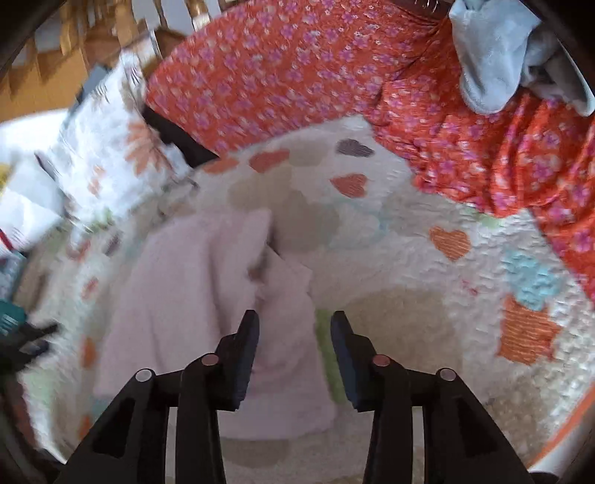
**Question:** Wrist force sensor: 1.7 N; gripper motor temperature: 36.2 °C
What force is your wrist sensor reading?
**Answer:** 1.7 N

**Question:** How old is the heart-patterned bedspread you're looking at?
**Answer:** I can't tell its age from the photo.

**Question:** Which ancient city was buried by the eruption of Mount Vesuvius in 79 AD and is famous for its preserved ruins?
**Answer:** Pompeii

**Question:** Check whether the distance from the camera to the orange flowered fabric @ 297,74 exceeds 24 inches.
**Answer:** No.

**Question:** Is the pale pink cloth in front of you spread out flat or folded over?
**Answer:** The pale pink cloth is loosely folded over on itself.

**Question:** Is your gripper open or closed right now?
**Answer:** My gripper is open, with a gap between its two black fingers.

